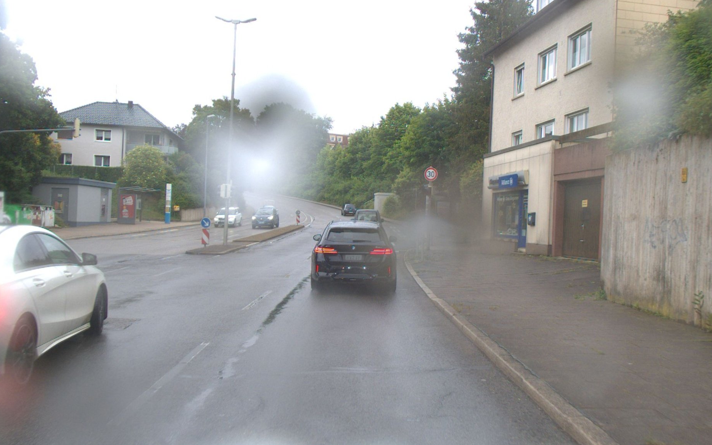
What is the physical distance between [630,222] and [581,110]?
12.6 meters

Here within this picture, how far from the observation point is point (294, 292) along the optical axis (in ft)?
41.3

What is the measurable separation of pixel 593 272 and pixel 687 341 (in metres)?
7.33

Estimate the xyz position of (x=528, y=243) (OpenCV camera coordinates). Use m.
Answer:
(5.96, 0.68, 21.43)

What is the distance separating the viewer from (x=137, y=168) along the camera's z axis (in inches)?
2388

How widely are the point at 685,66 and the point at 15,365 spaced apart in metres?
10.4

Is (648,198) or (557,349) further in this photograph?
(648,198)

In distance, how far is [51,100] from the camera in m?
38.4

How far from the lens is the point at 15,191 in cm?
4208

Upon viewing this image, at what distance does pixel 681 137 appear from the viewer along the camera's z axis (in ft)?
31.1

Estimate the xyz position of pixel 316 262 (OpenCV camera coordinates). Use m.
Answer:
(-0.80, 0.77, 12.47)

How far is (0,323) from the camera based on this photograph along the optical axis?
4900mm

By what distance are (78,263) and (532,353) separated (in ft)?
17.2

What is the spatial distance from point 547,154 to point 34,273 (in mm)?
17361

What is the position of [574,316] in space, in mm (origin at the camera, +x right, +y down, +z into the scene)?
(3281, 1344, 9343)

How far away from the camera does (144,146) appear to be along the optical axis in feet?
200

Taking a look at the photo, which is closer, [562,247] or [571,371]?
[571,371]

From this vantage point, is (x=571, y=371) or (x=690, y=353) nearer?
(x=571, y=371)

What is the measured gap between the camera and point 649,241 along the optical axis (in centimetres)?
1033

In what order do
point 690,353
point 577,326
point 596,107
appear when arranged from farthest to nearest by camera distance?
point 596,107
point 577,326
point 690,353

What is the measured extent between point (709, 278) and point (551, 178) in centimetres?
1160

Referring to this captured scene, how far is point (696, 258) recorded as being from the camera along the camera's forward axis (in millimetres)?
8897

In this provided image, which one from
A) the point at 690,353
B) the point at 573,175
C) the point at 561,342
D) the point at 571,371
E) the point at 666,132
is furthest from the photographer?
the point at 573,175
